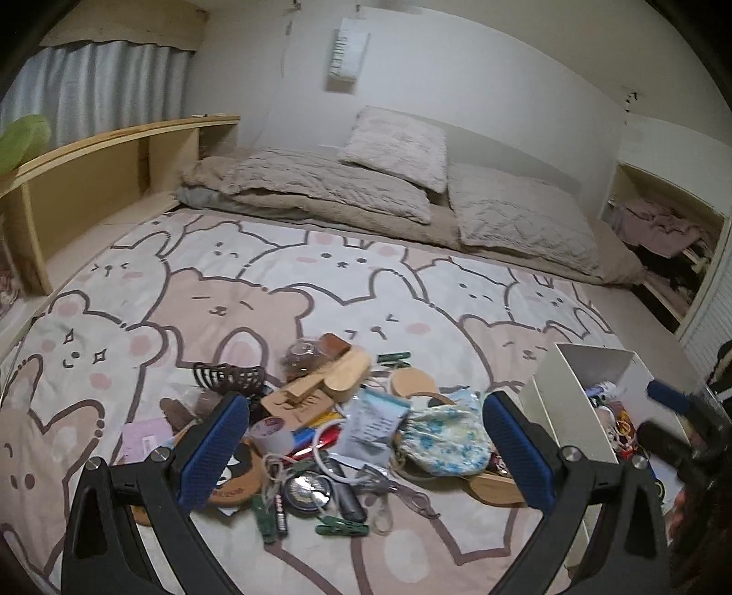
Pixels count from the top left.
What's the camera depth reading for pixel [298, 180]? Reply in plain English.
Somewhere near 30.4 in.
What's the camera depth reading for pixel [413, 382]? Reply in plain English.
Somewhere near 15.1 in.
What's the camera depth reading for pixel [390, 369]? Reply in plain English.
Somewhere near 16.2 in.
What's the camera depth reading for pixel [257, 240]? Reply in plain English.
Somewhere near 26.7 in.
